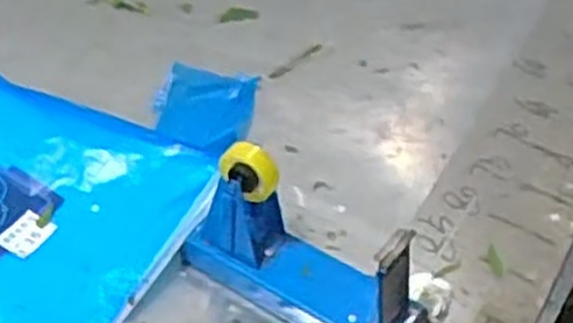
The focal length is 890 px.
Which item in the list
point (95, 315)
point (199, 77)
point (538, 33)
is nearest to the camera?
point (95, 315)

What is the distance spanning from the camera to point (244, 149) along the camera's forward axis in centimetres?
68.9

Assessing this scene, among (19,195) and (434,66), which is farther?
(434,66)

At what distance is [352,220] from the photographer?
2.661 ft

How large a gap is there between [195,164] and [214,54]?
0.633ft

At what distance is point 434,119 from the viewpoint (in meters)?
0.895

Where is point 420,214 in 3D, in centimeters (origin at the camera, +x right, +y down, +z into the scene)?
(11.7, 4.7, 81.5)

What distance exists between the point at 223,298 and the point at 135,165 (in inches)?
6.07

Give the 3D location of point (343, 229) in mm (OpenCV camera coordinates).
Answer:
(50, 61, 806)

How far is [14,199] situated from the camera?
0.791 metres

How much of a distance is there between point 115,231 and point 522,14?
51.8cm

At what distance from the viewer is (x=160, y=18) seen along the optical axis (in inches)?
38.16

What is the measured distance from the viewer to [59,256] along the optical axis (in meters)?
0.755

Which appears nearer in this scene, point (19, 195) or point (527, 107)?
point (19, 195)

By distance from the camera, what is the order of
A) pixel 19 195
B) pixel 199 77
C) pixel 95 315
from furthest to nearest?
pixel 199 77 > pixel 19 195 > pixel 95 315

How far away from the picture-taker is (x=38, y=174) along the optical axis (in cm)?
81.0

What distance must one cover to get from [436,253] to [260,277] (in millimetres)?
158

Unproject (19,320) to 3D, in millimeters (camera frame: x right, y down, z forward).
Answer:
(-218, 130, 711)

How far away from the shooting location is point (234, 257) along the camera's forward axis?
74.4cm

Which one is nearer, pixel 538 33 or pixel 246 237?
pixel 246 237

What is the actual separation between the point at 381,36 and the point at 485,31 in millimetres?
112

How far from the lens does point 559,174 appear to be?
33.95 inches

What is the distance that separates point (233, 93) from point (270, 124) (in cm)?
5.7
